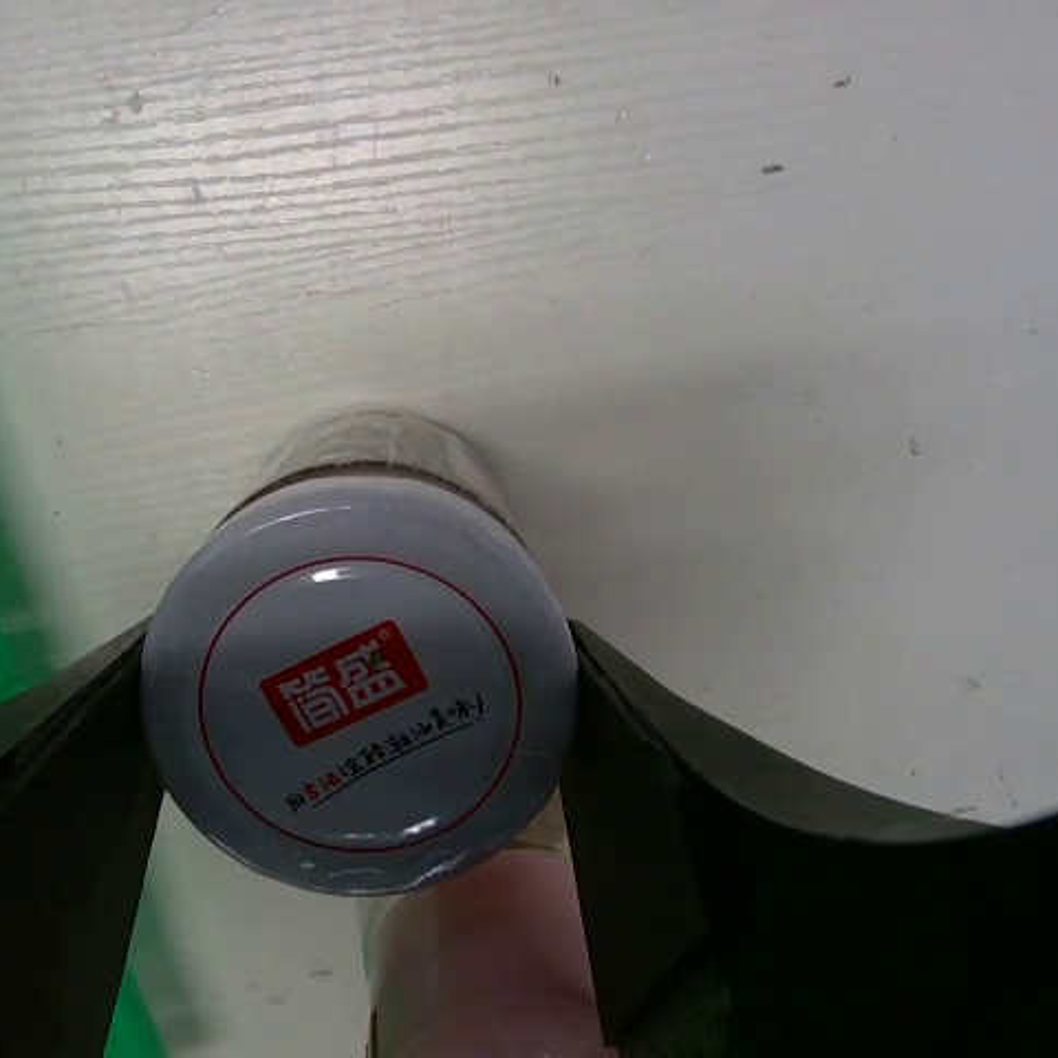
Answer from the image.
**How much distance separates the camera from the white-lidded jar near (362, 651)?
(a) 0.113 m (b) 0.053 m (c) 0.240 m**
(a) 0.113 m

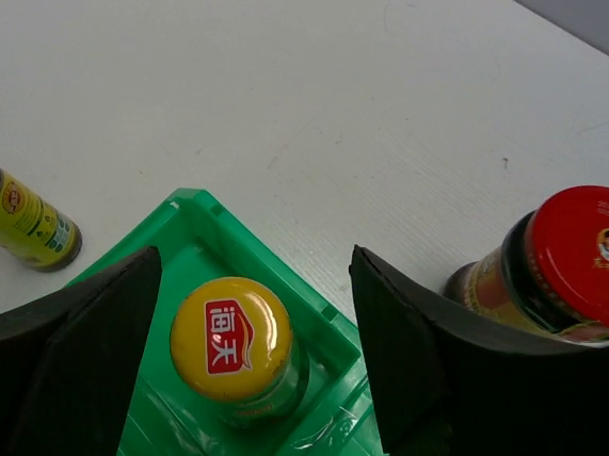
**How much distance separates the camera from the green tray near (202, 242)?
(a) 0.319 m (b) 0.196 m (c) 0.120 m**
(a) 0.319 m

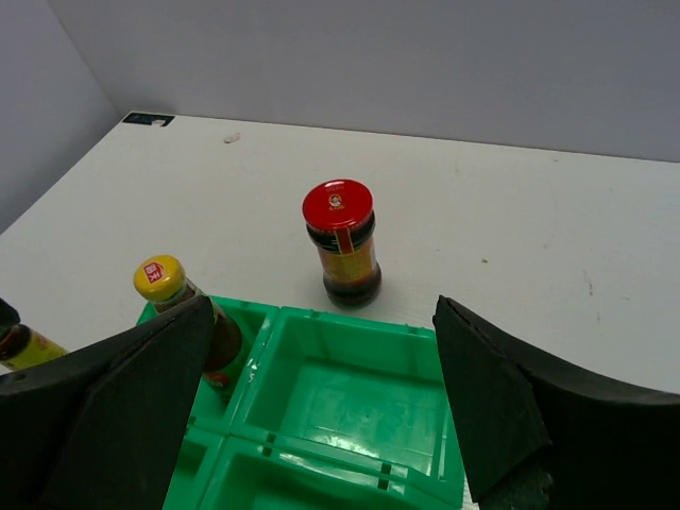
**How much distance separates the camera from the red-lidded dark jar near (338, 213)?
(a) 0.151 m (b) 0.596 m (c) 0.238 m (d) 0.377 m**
(d) 0.377 m

